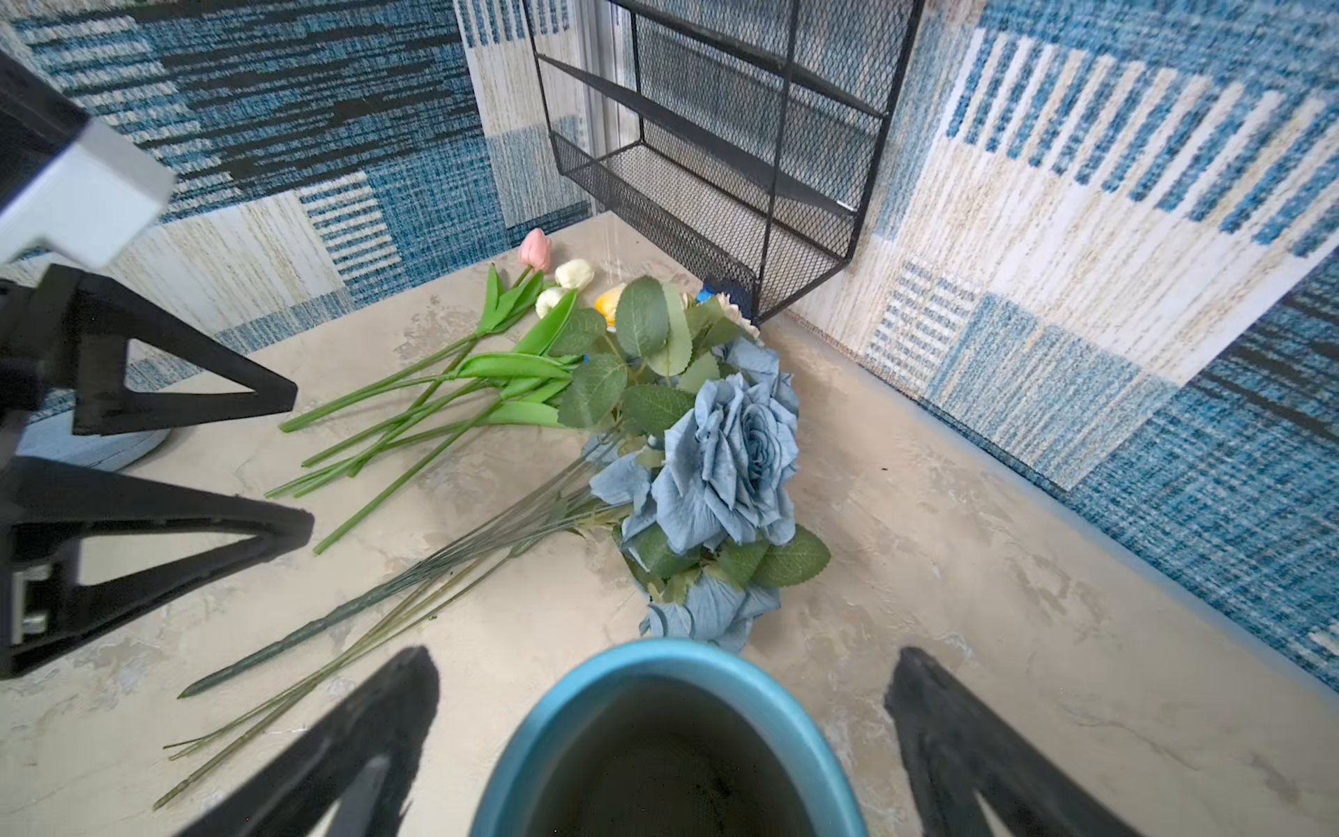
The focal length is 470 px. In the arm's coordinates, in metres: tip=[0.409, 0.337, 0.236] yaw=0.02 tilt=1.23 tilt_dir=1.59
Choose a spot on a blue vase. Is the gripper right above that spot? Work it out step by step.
Blue vase: pixel (539, 750)
Where the gripper would land: (657, 683)
Error right in the picture ≈ -0.023 m
Error up in the picture ≈ -0.010 m
Picture right, in the arm's axes = (cos(yaw), sin(yaw)) = (cos(0.02), sin(0.02)) = (1.000, 0.020)
Picture up, in the arm's axes = (-sin(yaw), cos(yaw)) = (-0.020, 1.000)
Move = error right × picture right + error up × picture up = -0.023 × (1.000, 0.020) + (-0.010) × (-0.020, 1.000) = (-0.023, -0.010) m
New position = tip + move = (0.409, 0.337) + (-0.023, -0.010) = (0.386, 0.327) m
Length of the move = √((-0.023)² + (-0.010)²) = 0.025 m
Lined up (within 0.02 m)? 0.025 ≥ 0.02, so no
